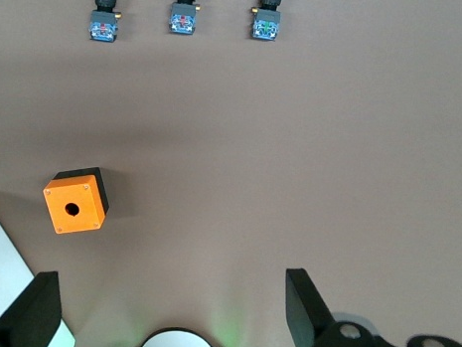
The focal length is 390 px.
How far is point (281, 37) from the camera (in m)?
0.554
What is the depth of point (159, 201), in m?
0.642
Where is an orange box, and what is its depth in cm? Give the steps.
Location: (75, 195)
Edge pixels: (72, 170), (80, 231)
Size in pixels = √((80 − 72)² + (231 − 170)²) = 62 px
True size ≈ 9.8 cm
Depth = focal length × true size / size in pixels = 390 × 9.8 / 62 = 61.6 cm
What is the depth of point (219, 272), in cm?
68.8
